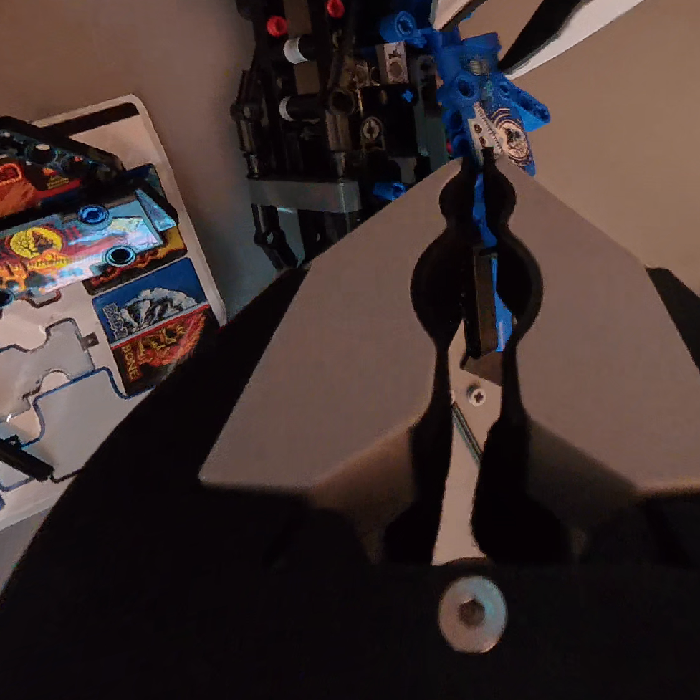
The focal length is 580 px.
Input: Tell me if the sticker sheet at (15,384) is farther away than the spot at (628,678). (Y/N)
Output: Y
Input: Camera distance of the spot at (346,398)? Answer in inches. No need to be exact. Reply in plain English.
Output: The camera sees the spot at (346,398) at a depth of 3 in.
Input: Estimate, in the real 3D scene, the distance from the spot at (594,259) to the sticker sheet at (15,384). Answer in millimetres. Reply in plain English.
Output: The distance from the spot at (594,259) to the sticker sheet at (15,384) is 180 mm.
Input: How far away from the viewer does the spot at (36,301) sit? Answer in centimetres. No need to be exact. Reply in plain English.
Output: The spot at (36,301) has a depth from the camera of 20 cm.
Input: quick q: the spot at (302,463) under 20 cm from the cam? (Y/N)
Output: Y
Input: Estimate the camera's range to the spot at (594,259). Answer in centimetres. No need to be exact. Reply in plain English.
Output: Seen from the camera, the spot at (594,259) lies at a depth of 9 cm.
